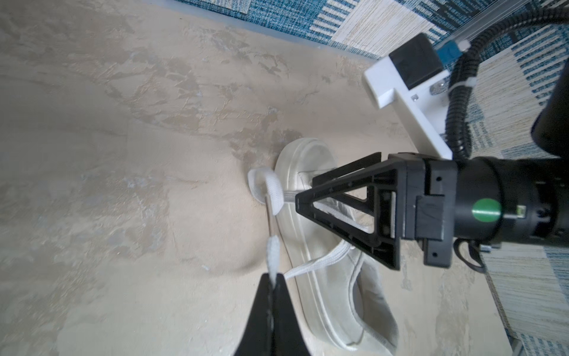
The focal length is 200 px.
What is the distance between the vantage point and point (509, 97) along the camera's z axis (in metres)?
0.478

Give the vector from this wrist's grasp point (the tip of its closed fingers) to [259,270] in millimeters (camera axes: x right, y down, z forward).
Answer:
(-16, 62, 149)

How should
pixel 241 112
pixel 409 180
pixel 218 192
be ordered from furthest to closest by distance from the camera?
pixel 241 112, pixel 218 192, pixel 409 180

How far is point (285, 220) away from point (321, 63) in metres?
0.320

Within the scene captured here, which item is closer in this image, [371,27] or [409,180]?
[409,180]

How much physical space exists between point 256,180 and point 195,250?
0.100 m

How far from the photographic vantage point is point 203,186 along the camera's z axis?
0.782 feet

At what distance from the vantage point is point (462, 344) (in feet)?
1.256

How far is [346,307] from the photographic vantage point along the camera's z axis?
0.202m

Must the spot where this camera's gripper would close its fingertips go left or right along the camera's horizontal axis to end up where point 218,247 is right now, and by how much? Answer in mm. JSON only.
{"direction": "left", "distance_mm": 62}

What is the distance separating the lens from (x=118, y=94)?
0.222 meters

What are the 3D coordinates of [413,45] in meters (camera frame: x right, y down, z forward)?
(0.101, -0.085, 0.143)

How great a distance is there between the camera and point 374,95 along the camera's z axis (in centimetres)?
15.4

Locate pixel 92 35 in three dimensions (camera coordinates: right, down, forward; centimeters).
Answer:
(-20.5, -14.5, 22.6)

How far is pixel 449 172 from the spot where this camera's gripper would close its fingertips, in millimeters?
120

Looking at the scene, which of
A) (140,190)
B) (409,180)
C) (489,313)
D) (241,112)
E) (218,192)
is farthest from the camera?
(489,313)

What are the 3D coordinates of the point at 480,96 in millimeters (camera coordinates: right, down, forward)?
(544, -183, 518)

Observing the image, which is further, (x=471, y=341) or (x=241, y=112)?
(x=471, y=341)

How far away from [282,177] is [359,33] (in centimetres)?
42.1

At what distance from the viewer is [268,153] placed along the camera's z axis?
293mm

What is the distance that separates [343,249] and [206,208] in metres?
0.157

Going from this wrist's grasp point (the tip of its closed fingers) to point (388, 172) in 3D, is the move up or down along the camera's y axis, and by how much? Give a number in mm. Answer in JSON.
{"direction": "up", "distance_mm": 51}

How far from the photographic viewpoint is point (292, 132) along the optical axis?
12.77 inches

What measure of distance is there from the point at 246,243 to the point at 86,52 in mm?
269

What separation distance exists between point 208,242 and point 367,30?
1.781ft

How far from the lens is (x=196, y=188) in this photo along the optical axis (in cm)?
23.4

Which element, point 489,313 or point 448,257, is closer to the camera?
point 448,257
